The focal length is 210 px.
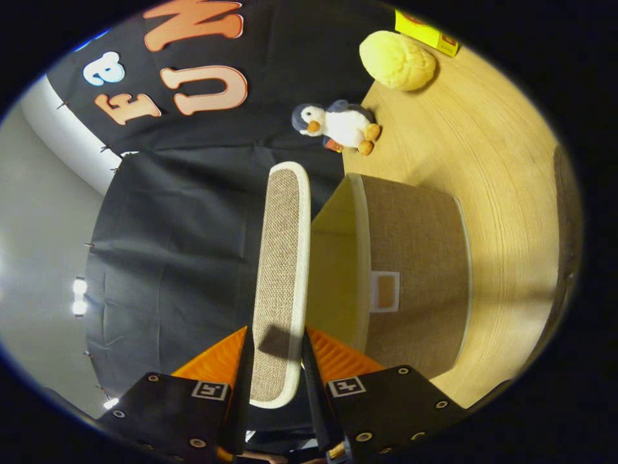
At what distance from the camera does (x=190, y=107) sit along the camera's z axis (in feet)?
2.077

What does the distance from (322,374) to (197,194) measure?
1.075m

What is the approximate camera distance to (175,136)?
2.738 ft

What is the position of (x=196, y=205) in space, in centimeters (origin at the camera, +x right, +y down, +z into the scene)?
(-54.9, -15.4, 92.6)

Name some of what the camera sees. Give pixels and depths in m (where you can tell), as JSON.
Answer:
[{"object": "wooden table", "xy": [499, 193]}, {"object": "yellow packet", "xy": [426, 31]}, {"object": "plush penguin", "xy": [339, 125], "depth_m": 0.455}, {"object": "storage box", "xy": [416, 277], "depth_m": 0.175}]

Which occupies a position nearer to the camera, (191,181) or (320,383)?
(320,383)

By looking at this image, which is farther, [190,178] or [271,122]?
[190,178]

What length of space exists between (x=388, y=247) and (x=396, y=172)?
298mm

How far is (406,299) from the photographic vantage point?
0.164 meters

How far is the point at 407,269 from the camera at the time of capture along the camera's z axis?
175 millimetres

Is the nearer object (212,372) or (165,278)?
(212,372)

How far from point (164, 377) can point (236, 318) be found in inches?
33.49

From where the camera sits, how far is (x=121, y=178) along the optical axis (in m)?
0.900

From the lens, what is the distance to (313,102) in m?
0.651

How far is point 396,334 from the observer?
0.151 meters

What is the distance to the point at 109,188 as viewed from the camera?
2.827ft

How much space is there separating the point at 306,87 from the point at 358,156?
0.340 metres

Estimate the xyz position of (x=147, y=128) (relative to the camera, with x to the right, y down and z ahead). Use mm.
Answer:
(-783, -633, 715)
